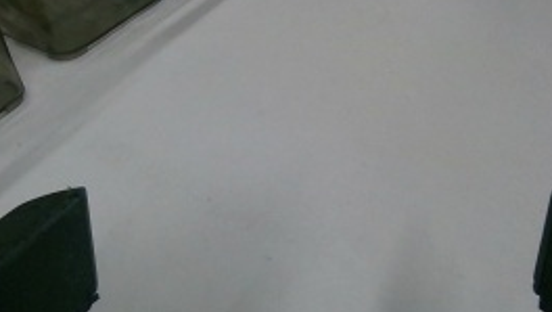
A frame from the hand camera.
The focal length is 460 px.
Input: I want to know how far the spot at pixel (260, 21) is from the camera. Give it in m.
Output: 0.252 m
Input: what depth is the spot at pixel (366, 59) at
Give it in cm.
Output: 23.3 cm
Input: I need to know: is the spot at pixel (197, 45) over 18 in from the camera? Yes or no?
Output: no
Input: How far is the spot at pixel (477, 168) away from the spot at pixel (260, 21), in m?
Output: 0.138 m
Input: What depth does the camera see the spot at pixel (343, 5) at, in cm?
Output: 27.0 cm
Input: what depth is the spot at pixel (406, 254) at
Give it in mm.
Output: 154 mm
